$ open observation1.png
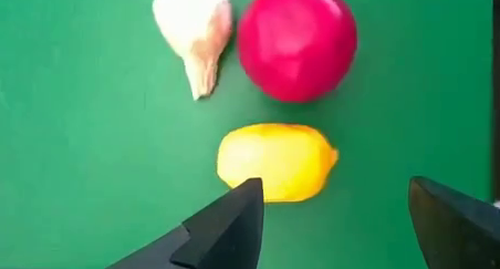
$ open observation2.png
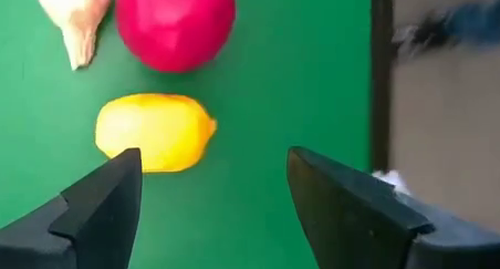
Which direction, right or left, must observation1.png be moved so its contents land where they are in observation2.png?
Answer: left
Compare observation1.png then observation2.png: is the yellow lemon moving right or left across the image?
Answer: left
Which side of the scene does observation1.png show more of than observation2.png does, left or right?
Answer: left
